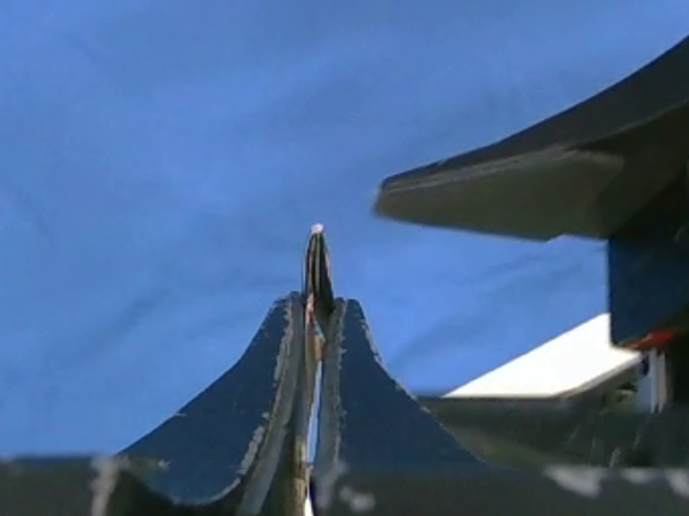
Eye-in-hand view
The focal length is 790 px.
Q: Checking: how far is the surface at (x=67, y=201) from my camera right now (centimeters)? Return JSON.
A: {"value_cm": 37.2}
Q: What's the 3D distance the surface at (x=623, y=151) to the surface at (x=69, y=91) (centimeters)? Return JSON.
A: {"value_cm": 25.2}
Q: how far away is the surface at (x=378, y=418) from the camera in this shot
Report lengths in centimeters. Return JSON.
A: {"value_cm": 8.9}
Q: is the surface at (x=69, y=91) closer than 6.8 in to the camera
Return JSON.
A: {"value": false}
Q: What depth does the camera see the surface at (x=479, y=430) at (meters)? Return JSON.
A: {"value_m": 0.197}
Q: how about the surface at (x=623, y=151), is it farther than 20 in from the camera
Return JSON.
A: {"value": false}
